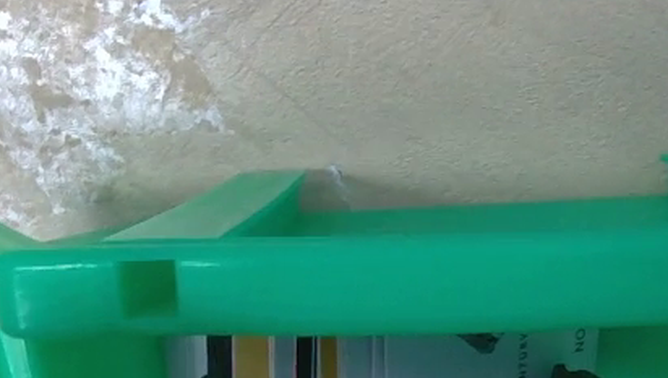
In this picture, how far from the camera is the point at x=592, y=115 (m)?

0.148 m

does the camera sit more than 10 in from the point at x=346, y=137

no

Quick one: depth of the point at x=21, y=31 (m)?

0.158 m

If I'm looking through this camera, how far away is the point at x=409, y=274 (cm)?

7.8 cm

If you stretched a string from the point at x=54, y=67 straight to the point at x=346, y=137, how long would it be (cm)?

6.4 cm

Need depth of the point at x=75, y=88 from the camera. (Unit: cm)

15.8 cm

